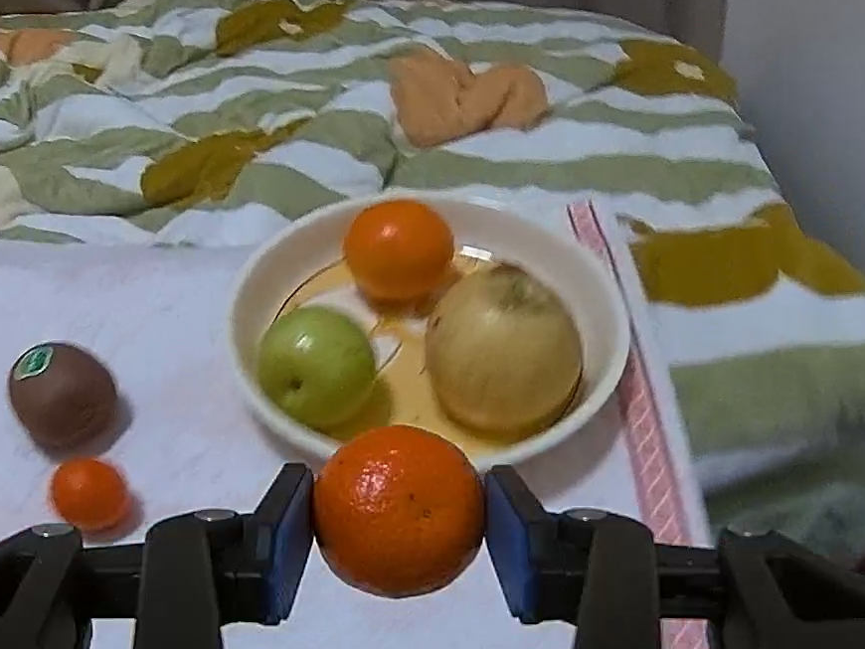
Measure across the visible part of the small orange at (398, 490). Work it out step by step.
Real size ≈ 3.3 cm
Opposite edges: (398, 424), (398, 596)
Size in pixels = 596 − 424 = 172 px
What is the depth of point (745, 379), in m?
0.514
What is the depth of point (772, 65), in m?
1.073
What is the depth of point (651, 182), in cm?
81.3
